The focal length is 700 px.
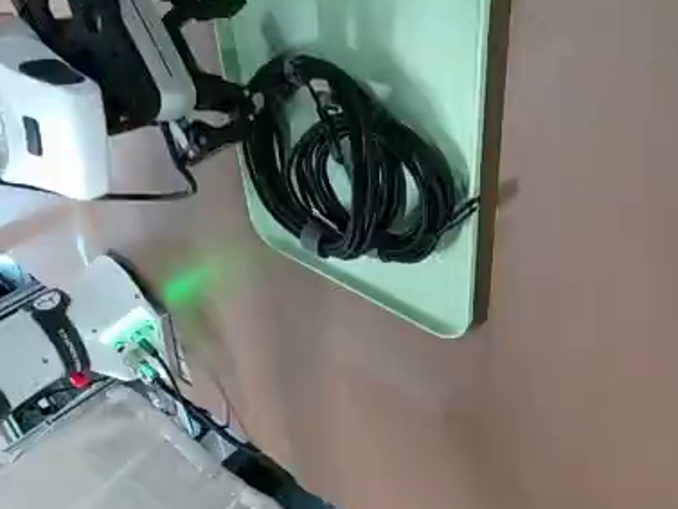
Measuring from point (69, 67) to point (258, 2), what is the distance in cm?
22.5

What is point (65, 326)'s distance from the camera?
39.60 inches

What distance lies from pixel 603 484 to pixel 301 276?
1.164 ft

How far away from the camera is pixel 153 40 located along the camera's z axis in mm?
390

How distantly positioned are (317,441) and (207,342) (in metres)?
0.222

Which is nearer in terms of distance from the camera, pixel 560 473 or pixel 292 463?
pixel 560 473

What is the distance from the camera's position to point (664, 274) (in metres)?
0.417

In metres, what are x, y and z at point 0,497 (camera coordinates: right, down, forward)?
(-0.842, 0.609, 1.760)

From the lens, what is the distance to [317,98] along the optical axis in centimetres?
52.4

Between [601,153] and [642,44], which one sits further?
[601,153]

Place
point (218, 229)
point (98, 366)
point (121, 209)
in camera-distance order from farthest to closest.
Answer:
point (98, 366) > point (121, 209) > point (218, 229)

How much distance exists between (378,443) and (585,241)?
427 millimetres

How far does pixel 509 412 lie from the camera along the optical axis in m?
0.590

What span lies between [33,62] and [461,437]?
49.1 centimetres

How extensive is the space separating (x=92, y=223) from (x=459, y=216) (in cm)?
75.9

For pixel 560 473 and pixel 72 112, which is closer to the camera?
pixel 72 112

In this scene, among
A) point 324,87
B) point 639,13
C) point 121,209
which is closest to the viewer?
point 639,13

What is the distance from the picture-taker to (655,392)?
465 mm

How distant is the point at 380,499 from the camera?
86.2 centimetres

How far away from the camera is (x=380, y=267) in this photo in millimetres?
616

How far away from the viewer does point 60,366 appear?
1010mm

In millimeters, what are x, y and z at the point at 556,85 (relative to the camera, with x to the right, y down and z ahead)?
(130, -100, 411)

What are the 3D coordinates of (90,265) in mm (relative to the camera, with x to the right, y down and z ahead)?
(-379, 19, 1098)
